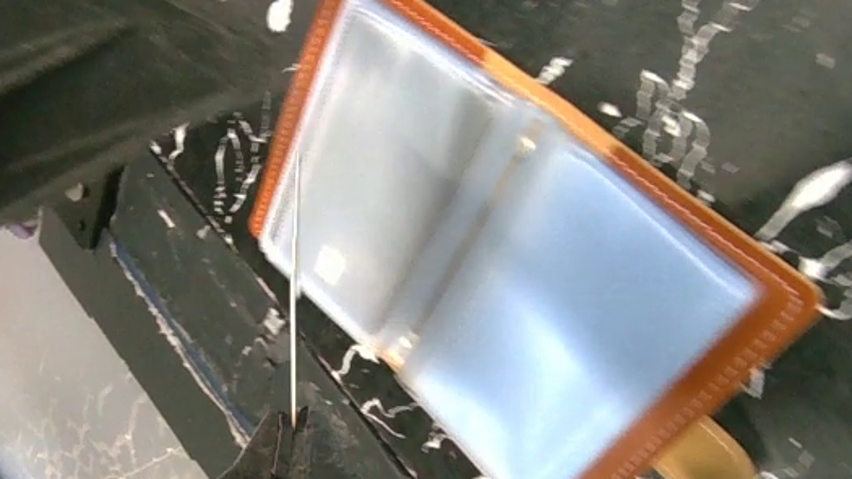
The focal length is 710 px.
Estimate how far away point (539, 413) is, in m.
0.195
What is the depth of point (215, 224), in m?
0.302
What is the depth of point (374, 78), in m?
0.199
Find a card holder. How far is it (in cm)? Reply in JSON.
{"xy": [572, 309], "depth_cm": 18.0}
